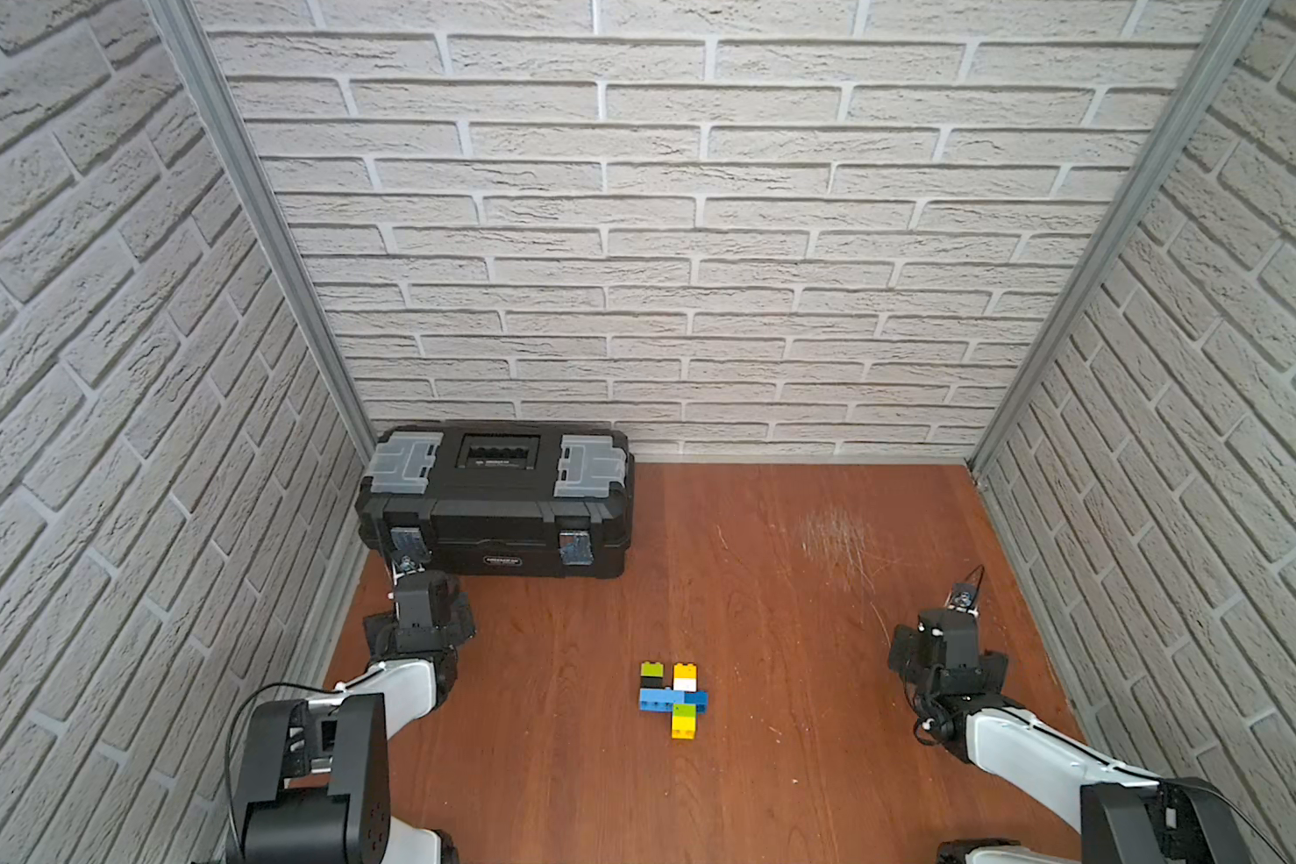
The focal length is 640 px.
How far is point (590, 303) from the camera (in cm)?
102.1
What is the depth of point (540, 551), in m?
0.954
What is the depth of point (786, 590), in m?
1.052
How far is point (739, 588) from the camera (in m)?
1.048
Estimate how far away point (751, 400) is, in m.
1.173
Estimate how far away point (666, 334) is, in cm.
106.6
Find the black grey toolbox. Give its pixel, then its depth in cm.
(436, 499), 92.1 cm
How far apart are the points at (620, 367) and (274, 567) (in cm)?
63.6
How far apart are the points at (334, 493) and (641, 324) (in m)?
0.620
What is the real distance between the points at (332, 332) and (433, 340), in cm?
16.1
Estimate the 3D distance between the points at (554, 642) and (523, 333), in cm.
51.3
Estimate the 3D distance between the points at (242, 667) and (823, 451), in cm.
104.4
